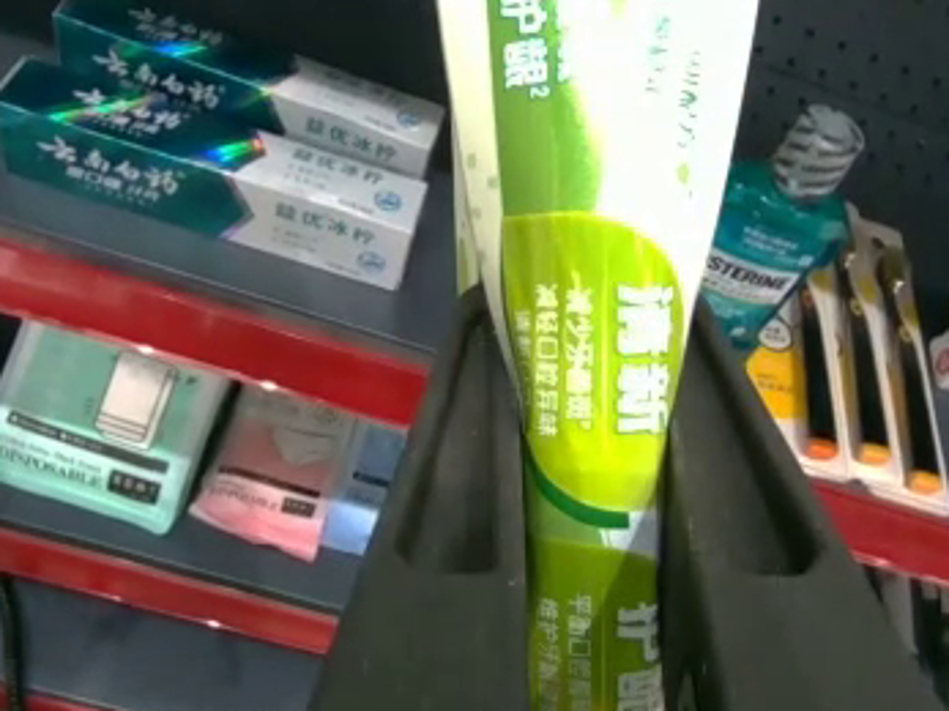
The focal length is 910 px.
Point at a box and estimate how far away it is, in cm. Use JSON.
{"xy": [129, 149], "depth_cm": 45.2}
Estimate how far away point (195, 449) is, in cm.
79.7
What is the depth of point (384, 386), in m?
0.48
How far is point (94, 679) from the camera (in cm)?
111.1
